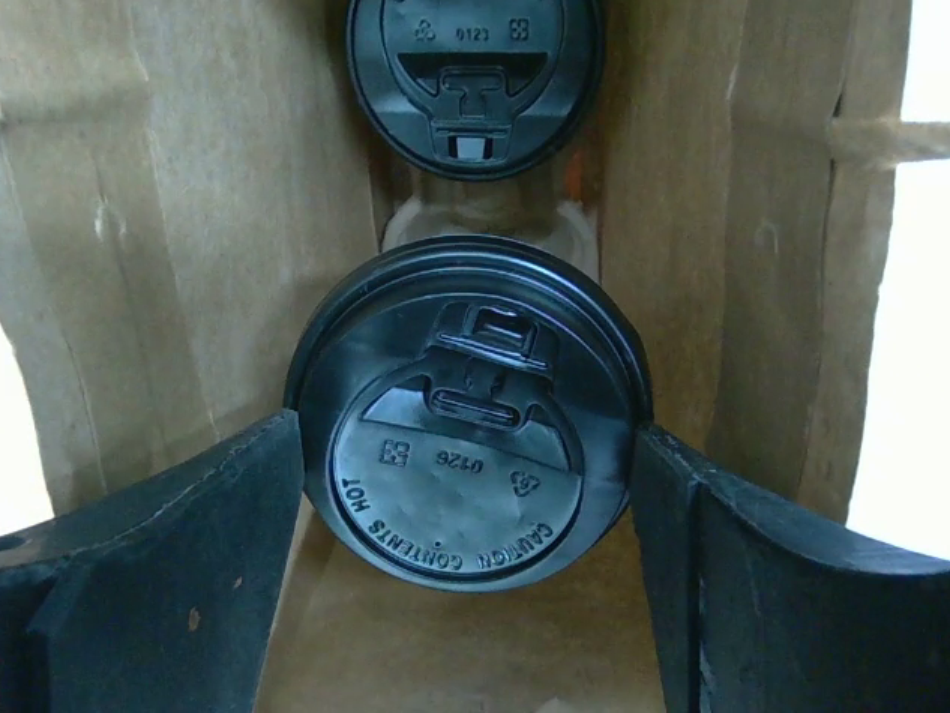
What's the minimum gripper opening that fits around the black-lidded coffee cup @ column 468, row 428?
7.5 centimetres
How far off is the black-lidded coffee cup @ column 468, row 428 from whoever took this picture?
13.9 centimetres
